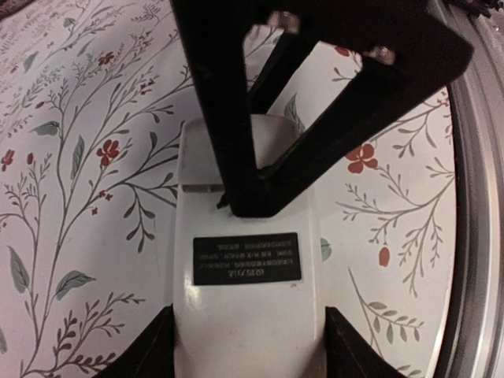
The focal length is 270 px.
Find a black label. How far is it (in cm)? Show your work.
Position in the image: (254, 259)
Opposite edges: (193, 262), (299, 256)
Apparent span = sqrt((299 - 193)^2 + (262 - 256)^2) = 106 px
Actual span ≈ 3.7 cm
Depth = focal length * actual span / apparent span = 270 * 3.7 / 106 = 9.4 cm
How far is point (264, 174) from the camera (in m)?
0.09
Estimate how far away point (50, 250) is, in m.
0.11
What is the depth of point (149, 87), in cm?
14.9
